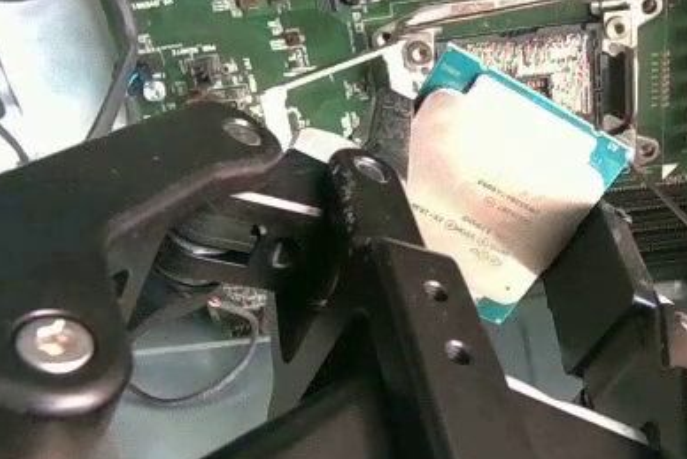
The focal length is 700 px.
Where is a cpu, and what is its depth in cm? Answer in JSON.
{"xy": [512, 179], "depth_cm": 14.4}
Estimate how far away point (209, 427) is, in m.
0.27
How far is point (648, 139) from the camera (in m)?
0.27
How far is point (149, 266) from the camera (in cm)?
9.2
